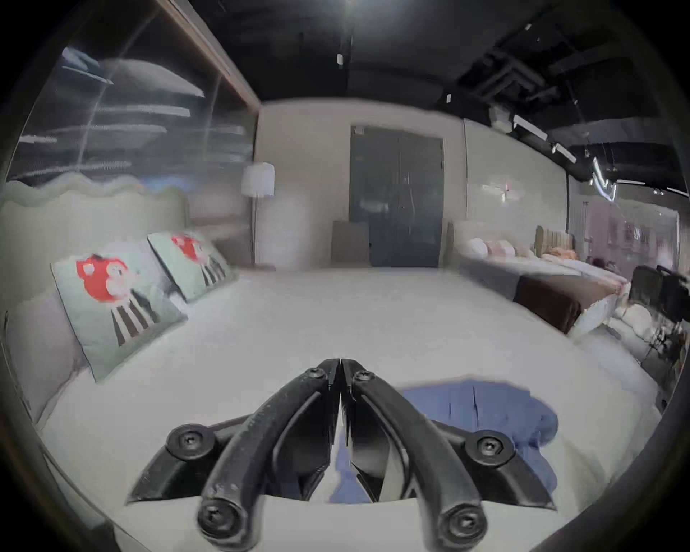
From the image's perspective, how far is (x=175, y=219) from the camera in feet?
3.412

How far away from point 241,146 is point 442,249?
10.666ft

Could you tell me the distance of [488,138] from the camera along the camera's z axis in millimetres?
2496

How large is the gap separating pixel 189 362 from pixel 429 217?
3.149 meters

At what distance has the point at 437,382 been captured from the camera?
370 mm

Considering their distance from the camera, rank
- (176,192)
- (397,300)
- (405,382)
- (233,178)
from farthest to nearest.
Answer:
(233,178)
(176,192)
(397,300)
(405,382)

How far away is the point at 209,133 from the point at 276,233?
1.574 meters

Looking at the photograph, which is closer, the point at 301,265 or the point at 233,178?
the point at 233,178

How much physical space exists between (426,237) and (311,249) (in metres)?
1.715

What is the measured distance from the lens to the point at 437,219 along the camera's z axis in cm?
284.8

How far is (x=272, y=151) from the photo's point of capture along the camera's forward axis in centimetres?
242.1

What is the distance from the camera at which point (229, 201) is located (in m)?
1.995

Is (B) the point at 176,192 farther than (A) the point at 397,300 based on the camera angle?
Yes

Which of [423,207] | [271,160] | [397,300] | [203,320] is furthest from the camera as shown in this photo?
[423,207]

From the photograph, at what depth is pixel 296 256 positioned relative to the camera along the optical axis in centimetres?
278.0

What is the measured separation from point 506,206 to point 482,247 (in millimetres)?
1373

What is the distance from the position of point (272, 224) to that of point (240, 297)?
2.063 metres

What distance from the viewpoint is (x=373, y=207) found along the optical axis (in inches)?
107.79

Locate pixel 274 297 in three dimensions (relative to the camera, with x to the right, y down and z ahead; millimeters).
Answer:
(-308, 92, 842)

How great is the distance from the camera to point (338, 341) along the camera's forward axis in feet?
1.760

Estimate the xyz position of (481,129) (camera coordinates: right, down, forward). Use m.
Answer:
(2.387, -2.576, 2.456)

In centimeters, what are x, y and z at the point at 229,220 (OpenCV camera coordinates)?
(-133.0, -62.8, 204.4)

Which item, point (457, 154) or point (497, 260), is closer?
point (497, 260)
